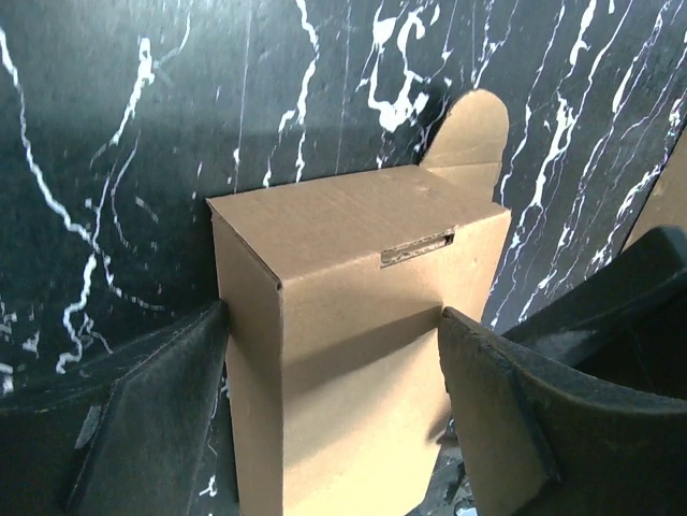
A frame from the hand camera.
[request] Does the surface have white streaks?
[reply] Yes
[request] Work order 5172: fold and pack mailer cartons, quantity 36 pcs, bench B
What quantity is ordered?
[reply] 36 pcs
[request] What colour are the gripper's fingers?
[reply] Black
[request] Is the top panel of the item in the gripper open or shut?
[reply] Shut
